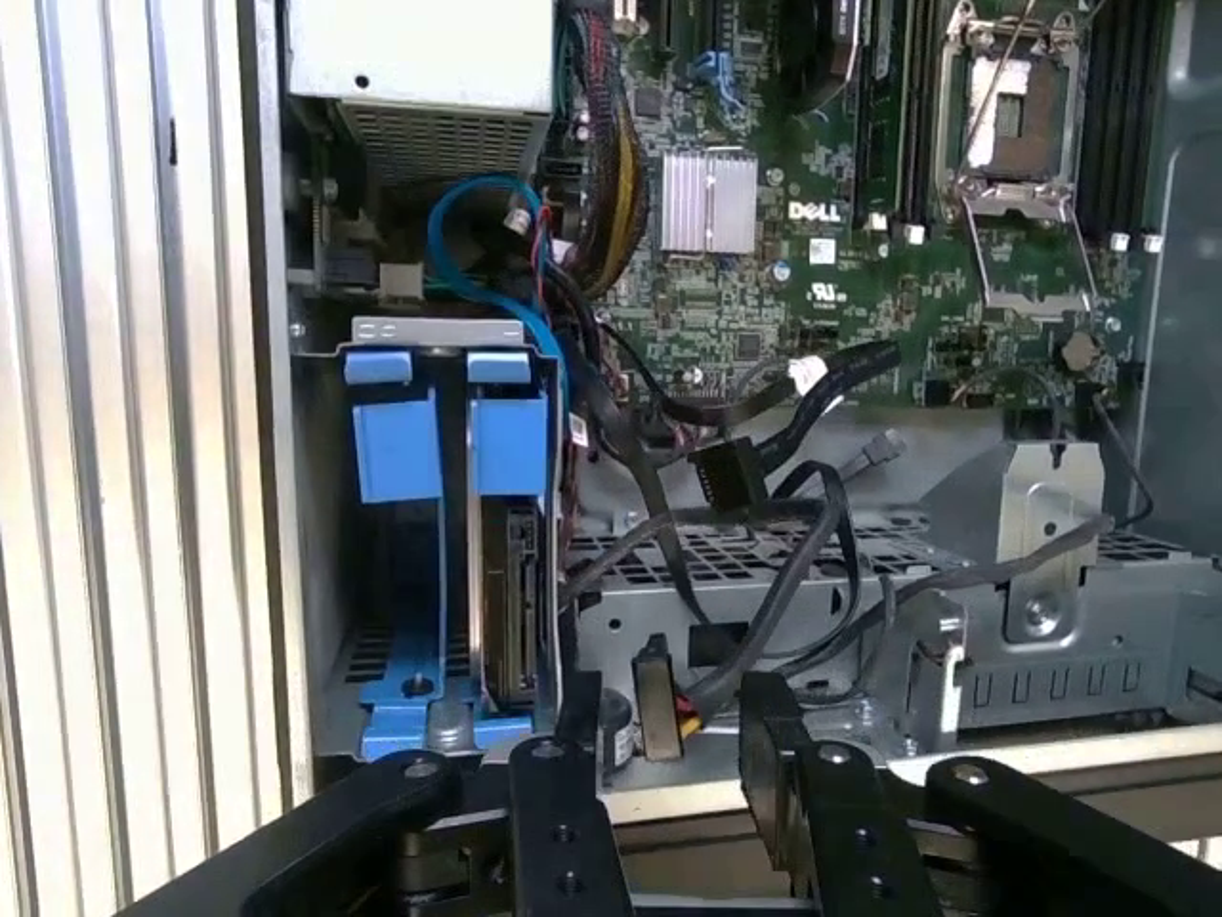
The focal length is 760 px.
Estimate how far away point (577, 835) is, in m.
0.088
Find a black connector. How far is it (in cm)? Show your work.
Position in the image: (728, 467)
Edges: (718, 443), (740, 506)
Apparent span = sqrt((740 - 718)**2 + (506 - 443)**2) = 67 px
Real span ~ 1.4 cm
Depth = focal length * real span / apparent span = 760 * 1.4 / 67 = 15.9 cm
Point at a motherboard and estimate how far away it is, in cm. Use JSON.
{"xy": [821, 218], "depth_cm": 35.3}
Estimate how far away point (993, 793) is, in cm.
10.1
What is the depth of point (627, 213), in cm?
26.1
